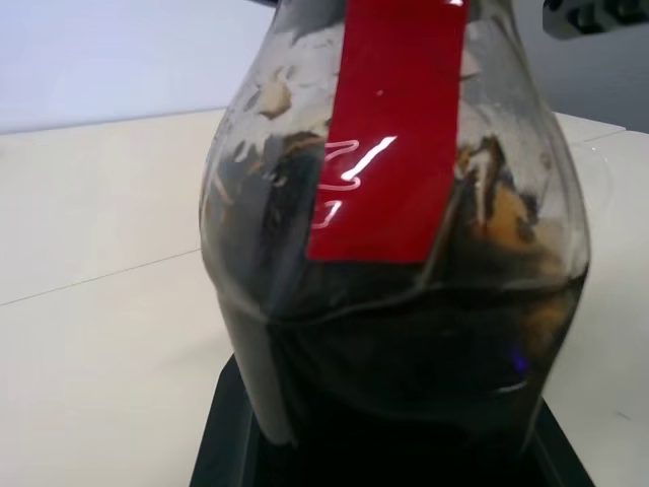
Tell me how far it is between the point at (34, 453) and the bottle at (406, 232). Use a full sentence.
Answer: Taking depth into account, the point at (34, 453) and the bottle at (406, 232) are 16.4 cm apart.
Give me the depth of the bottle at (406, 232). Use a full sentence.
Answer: From the viewpoint of this photo, the bottle at (406, 232) is 10.6 cm away.
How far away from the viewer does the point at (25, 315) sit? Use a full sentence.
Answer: In this image, the depth of the point at (25, 315) is roughly 21.8 cm.
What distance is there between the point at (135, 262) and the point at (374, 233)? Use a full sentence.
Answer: As the crow flies, the point at (135, 262) to the point at (374, 233) is 20.9 cm.
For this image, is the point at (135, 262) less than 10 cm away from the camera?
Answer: no
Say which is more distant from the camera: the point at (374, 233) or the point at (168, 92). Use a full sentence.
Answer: Of the point at (374, 233) and the point at (168, 92), the camera is farther from the point at (168, 92).
